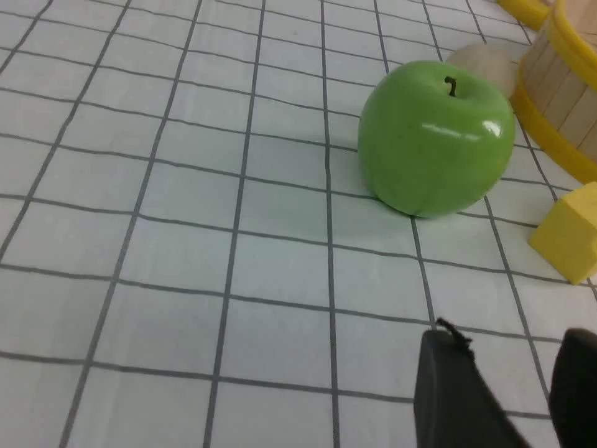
[request] Looking at this photo, what's the depth of the beige bun? No need to be exact.
[reply] around 42cm
[request] Does this frame include the green apple? True or false?
[reply] true
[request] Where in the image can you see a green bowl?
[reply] green bowl not found
[request] What's the distance to the basket from the camera position? No need to be exact.
[reply] around 35cm
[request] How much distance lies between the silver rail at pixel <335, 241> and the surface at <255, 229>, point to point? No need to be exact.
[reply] not found
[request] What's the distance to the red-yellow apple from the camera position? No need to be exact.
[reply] red-yellow apple not found
[request] What is the distance between the surface at <239, 375> and the surface at <288, 57>, measured point to point? No need to be exact.
[reply] around 25cm
